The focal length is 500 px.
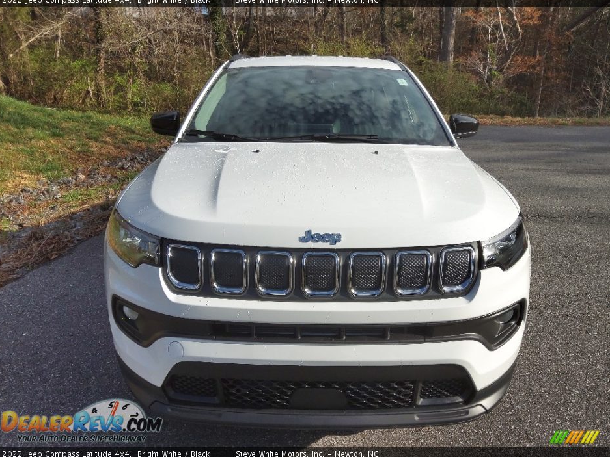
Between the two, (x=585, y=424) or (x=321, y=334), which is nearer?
(x=321, y=334)

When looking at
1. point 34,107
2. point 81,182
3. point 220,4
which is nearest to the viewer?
point 81,182

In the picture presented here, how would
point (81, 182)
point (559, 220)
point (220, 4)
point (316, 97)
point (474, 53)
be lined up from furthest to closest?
point (474, 53)
point (220, 4)
point (81, 182)
point (559, 220)
point (316, 97)

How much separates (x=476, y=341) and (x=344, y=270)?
23.5 inches

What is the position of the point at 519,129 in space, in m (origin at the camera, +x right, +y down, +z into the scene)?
(6.15, -2.84, 14.37)

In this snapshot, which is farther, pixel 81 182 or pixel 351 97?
pixel 81 182

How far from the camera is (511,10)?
27625mm

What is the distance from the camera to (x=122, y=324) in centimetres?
212

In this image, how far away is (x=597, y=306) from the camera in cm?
371

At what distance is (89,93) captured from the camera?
14998 millimetres

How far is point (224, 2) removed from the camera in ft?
83.7

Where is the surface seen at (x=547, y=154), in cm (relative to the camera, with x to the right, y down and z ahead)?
(493, -151, 1019)

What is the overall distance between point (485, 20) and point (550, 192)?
80.2 ft

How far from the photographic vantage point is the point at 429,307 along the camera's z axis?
1916 mm

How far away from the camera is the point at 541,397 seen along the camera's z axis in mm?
2693

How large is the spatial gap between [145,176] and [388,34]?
88.6 ft

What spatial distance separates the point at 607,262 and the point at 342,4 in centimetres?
2378

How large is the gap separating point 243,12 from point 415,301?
2825 centimetres

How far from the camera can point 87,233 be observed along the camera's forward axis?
5026 millimetres

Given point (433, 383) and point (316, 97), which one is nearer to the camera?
point (433, 383)

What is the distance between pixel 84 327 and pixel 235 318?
6.27 feet

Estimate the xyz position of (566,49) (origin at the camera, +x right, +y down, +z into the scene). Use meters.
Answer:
(17.43, -11.97, 33.32)

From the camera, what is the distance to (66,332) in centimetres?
329
